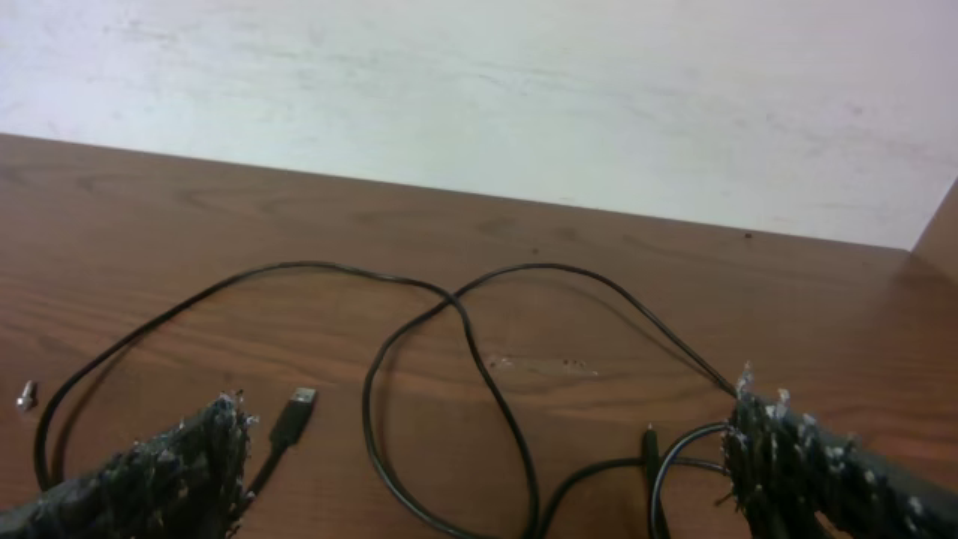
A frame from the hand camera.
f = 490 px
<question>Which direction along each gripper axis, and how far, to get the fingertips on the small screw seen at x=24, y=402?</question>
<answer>Go 26.1 centimeters to the left, 11.5 centimeters down and 14.7 centimeters forward.</answer>
